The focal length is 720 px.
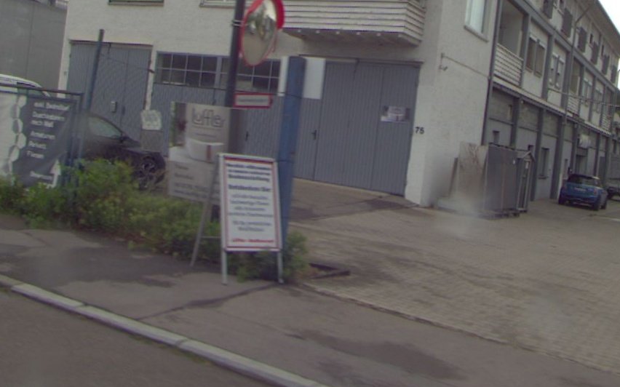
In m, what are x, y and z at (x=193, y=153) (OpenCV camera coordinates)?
(-1.25, -0.41, 7.74)

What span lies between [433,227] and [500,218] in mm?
4968

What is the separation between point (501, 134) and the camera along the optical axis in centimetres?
2580

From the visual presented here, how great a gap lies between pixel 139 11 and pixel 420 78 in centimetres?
1031

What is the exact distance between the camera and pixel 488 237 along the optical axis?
14867 mm

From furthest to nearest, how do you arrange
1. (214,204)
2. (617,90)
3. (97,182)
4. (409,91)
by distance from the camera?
(617,90) > (409,91) > (97,182) > (214,204)

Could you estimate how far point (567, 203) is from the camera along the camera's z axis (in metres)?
33.5

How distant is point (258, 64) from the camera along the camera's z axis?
797cm

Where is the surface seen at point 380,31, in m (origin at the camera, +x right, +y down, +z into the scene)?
(1.80, -3.96, 17.97)

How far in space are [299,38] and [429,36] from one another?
3.76 m

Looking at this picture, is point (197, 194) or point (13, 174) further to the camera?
point (13, 174)

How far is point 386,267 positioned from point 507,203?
12.4 metres

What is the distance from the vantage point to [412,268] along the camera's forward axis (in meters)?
9.50

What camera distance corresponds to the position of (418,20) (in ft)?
60.0

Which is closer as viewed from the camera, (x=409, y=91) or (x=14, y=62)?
(x=409, y=91)

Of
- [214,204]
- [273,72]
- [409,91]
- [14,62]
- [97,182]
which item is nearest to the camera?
[214,204]

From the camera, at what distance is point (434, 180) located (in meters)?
19.6

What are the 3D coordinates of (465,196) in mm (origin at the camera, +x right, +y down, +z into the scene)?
(4248, 52, 19684)

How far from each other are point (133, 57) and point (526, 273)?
16.9m

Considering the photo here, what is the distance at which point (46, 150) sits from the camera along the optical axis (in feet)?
29.0

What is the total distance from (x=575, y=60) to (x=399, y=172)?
70.9 ft

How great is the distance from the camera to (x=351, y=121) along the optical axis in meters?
19.8

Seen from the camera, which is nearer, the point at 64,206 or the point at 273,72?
the point at 64,206
